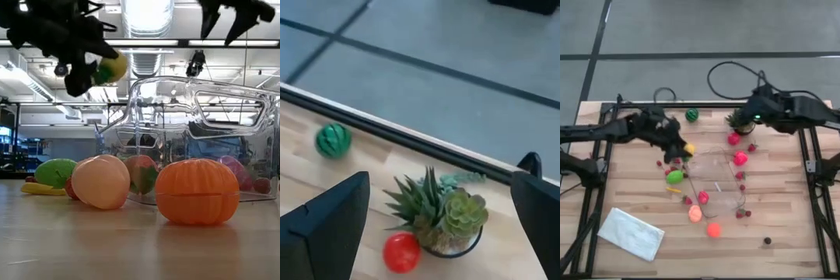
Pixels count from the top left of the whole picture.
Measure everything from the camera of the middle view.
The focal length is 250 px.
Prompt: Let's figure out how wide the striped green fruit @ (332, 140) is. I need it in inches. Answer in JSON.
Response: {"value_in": 2.3}

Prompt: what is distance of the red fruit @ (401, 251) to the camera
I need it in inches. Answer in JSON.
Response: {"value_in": 13.7}

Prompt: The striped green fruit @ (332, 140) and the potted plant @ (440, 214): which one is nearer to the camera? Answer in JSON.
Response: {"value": "potted plant"}

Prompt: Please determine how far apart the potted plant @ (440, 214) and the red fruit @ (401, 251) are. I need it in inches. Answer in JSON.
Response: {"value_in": 3.1}

